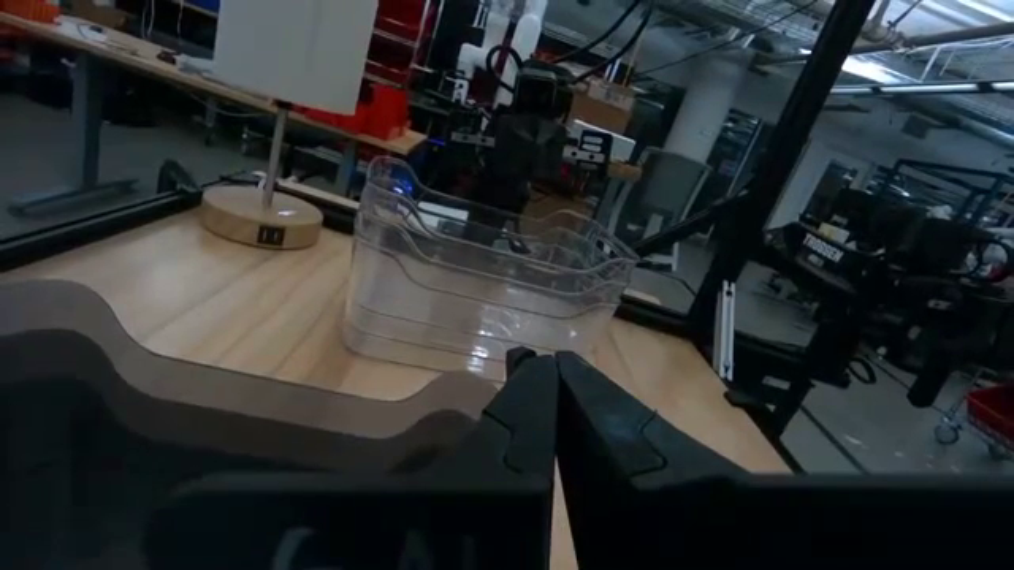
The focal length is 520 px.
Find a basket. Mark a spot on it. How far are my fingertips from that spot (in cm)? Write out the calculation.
Where the fingertips would meet: pixel (558, 379), depth ≈ 11.0 cm
Basket: pixel (469, 290), depth ≈ 43.1 cm
Forward = object depth - fingertip depth = 43.1 - 11.0 = 32.1 cm
Right of the fingertips ≈ -4.5 cm
Down from the fingertips ≈ -1.8 cm
Straight-line distance = √(forward² + right² + down²) = √(32.1² + (-4.5)² + (-1.8)²) = 32.5 cm
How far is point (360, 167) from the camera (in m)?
2.454
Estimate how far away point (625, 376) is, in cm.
60.6
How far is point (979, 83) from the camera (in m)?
4.343
